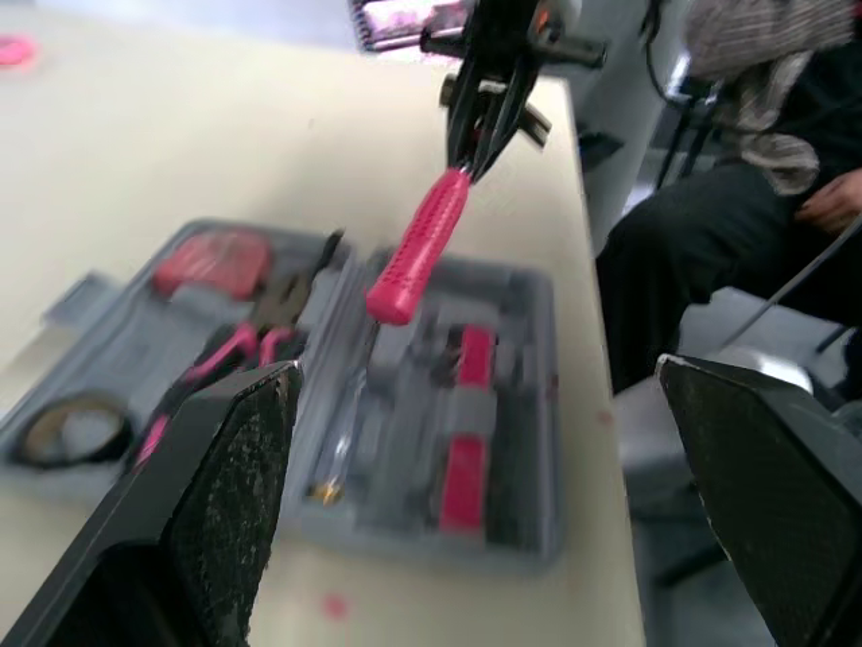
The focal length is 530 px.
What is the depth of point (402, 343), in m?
0.284
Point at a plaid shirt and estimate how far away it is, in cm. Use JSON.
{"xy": [756, 46], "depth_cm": 86.7}
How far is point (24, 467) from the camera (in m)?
0.216
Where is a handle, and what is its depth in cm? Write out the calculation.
Pixel: (393, 297)
Edge pixels: (403, 237), (439, 255)
Size in pixels = √((439 − 403)² + (255 − 237)²) = 40 px
True size ≈ 1.9 cm
Distance from the camera = focal length × true size ÷ size in pixels = 530 × 1.9 ÷ 40 = 25.2 cm
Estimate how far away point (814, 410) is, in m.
0.071
